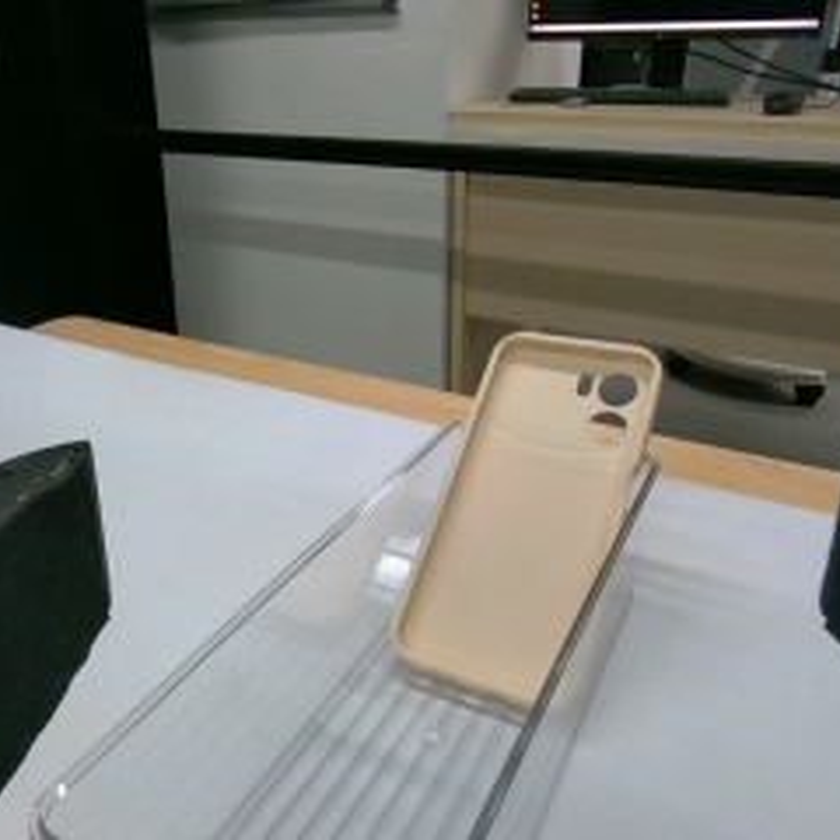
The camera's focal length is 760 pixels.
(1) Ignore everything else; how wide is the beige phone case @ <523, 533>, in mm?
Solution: Just about 77 mm.
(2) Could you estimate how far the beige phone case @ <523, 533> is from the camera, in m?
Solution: That's 0.328 m.
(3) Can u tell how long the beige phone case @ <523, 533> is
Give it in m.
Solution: Maybe 0.168 m.
